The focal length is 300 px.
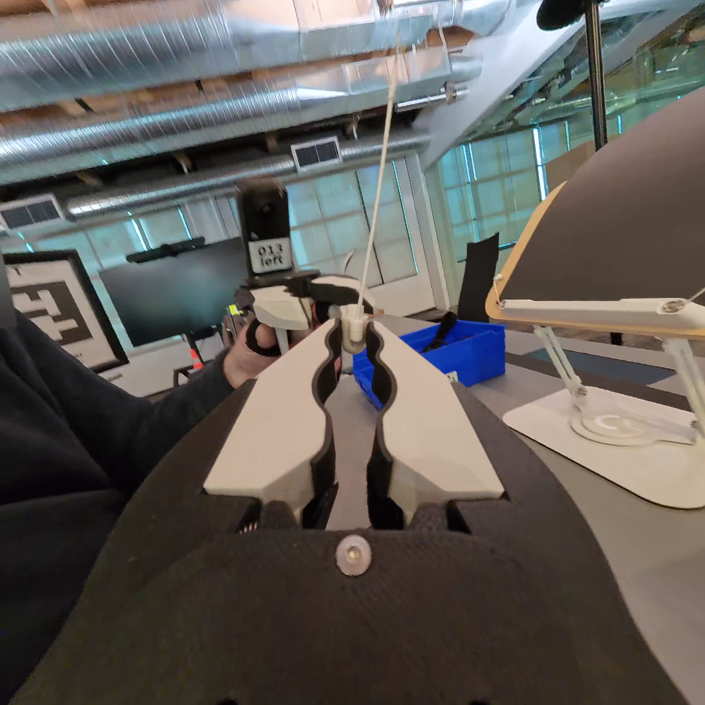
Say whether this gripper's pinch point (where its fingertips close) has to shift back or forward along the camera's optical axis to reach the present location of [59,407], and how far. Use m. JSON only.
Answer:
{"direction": "forward", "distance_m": 0.164}

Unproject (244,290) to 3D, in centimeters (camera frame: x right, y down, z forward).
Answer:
(-9.2, -5.3, 25.3)

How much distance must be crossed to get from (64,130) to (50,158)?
311 millimetres

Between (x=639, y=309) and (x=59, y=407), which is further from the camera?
(x=59, y=407)

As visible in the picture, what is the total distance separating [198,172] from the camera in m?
4.11

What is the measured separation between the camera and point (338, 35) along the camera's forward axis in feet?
7.78

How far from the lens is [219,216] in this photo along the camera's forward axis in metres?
4.60

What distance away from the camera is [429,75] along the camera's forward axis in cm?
312.7

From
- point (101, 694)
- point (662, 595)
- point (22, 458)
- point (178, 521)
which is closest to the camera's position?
point (101, 694)

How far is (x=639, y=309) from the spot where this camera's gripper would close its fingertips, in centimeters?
26.4

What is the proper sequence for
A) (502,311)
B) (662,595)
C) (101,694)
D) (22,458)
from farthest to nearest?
(502,311) > (22,458) > (662,595) > (101,694)

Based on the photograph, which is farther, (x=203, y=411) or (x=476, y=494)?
(x=203, y=411)

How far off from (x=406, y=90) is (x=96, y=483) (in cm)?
430.3

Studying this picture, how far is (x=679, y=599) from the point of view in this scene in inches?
7.92

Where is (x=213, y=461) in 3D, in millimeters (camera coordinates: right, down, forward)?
(-32, 25, 69)

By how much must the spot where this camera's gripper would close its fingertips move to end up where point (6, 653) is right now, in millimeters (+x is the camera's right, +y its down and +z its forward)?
(-223, 208, 37)

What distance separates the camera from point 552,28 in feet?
4.82

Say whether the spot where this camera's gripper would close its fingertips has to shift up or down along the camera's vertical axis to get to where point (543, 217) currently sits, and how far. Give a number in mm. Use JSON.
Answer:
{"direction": "up", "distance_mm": 188}

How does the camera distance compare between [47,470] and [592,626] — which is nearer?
[592,626]

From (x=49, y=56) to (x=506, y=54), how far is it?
151.26 inches

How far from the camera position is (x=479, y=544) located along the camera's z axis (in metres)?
0.05

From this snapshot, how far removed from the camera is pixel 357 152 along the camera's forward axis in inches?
173.69

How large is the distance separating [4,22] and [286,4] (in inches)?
70.89

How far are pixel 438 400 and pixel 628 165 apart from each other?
1.595 ft

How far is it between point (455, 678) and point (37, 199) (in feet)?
18.74

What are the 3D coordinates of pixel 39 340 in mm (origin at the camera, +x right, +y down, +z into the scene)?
(-346, -14, 326)

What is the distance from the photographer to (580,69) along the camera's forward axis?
3.61 m
